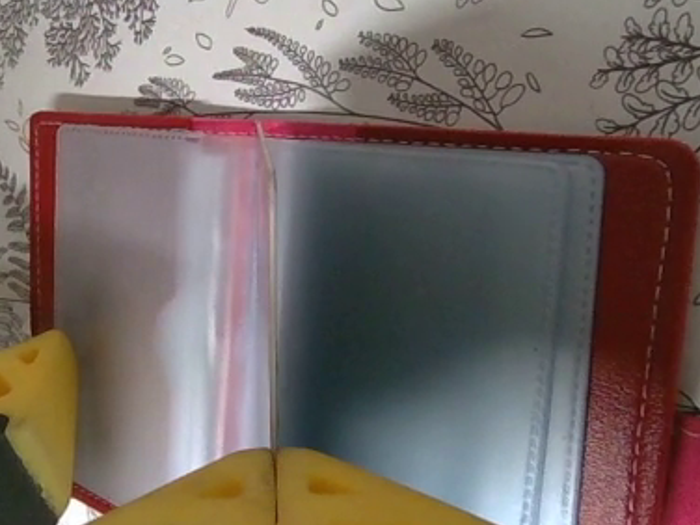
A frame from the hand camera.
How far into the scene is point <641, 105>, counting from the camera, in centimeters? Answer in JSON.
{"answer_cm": 11.5}
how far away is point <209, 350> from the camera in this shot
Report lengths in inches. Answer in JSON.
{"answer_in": 6.5}
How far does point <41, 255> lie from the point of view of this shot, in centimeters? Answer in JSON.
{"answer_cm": 19.5}
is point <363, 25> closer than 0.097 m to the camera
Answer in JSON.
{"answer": false}
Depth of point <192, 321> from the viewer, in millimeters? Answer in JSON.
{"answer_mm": 167}
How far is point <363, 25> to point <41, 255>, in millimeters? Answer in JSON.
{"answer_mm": 114}
